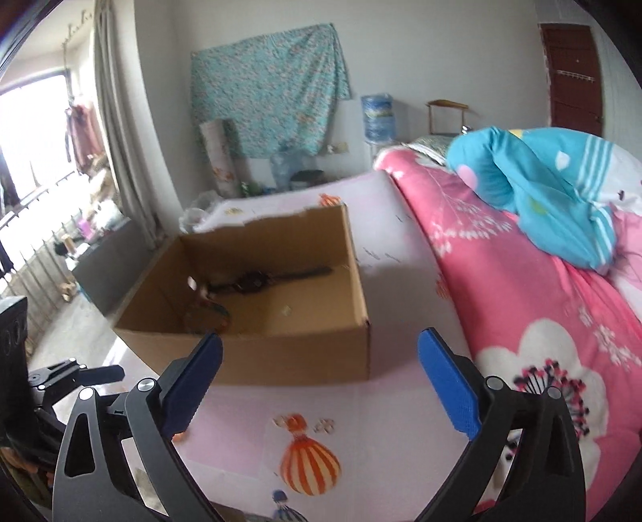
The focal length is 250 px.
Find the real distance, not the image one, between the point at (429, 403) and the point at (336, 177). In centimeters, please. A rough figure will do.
206 centimeters.
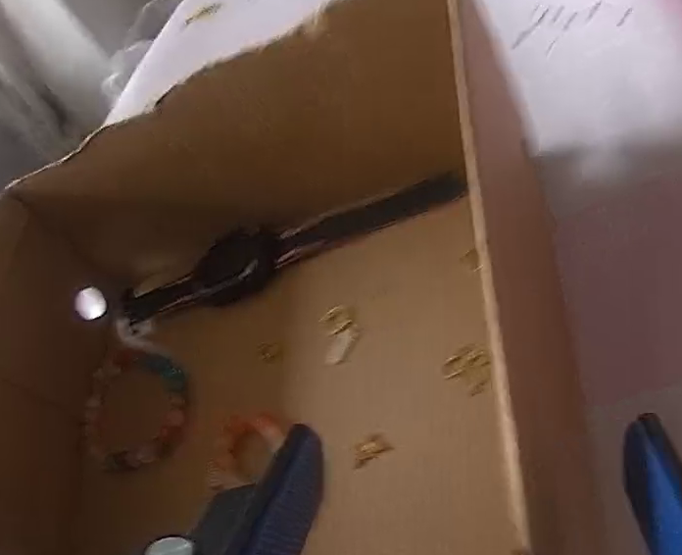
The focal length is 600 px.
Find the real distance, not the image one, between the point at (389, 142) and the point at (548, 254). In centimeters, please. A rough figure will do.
10 centimeters.
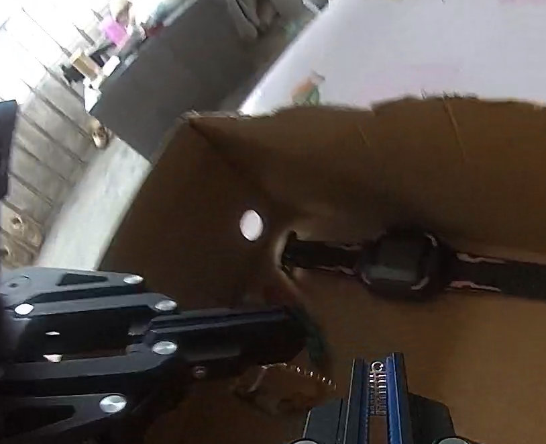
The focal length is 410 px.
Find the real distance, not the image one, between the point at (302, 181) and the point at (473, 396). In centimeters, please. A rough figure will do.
16 centimeters.
